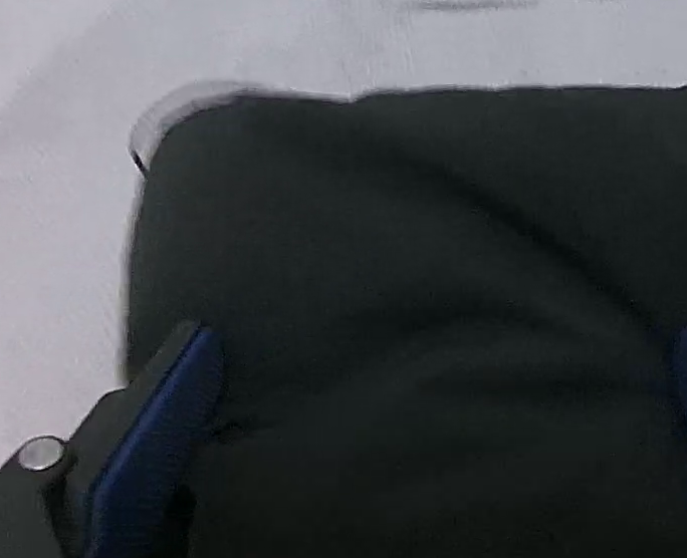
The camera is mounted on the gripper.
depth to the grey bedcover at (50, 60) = 39.5 cm
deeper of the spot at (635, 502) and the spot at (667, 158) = the spot at (667, 158)
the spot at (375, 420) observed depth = 10.6 cm
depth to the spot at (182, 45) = 38.0 cm
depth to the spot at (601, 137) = 11.4 cm
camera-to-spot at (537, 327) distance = 10.9 cm
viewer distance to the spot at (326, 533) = 9.7 cm
